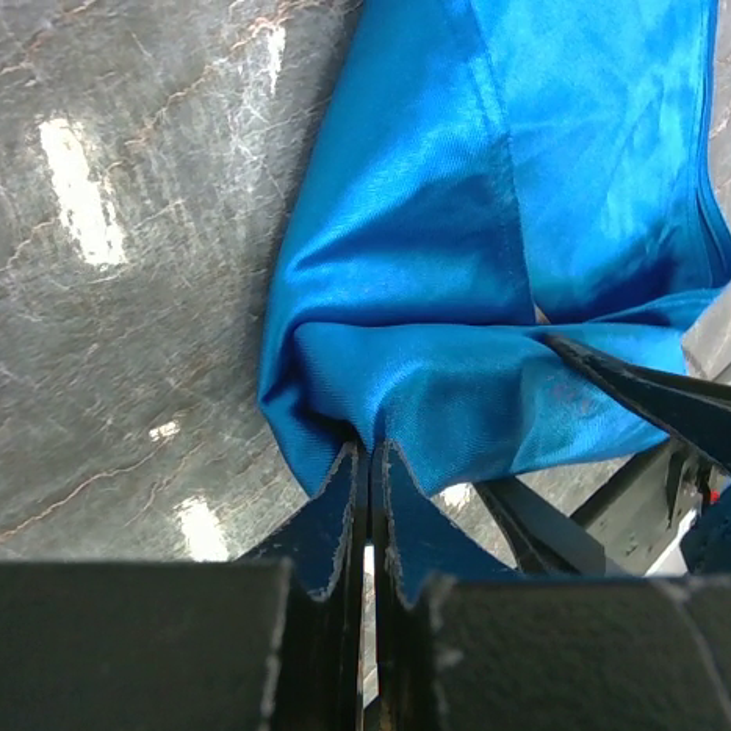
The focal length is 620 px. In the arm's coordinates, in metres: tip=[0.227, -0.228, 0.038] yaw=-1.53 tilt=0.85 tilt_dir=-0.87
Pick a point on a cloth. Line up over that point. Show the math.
Cloth: at (506, 180)
Going straight down, the gripper lands at: (328, 430)
Offset right in the image ≈ 0.079 m
Offset up in the image ≈ 0.058 m
Image right, in the arm's axes = (cos(yaw), sin(yaw)) = (cos(-1.53), sin(-1.53)) = (0.041, -0.999)
Image up, in the arm's axes = (-sin(yaw), cos(yaw)) = (0.999, 0.041)
Move = offset right * image right + offset up * image up = 0.079 * (0.041, -0.999) + 0.058 * (0.999, 0.041) = (0.061, -0.077) m
Goal = tip + move = (0.227, -0.228) + (0.061, -0.077) = (0.288, -0.305) m
Length of the move = sqrt(0.061^2 + (-0.077)^2) = 0.098 m
Lined up already (within 0.02 m)? 0.098 >= 0.02, so no
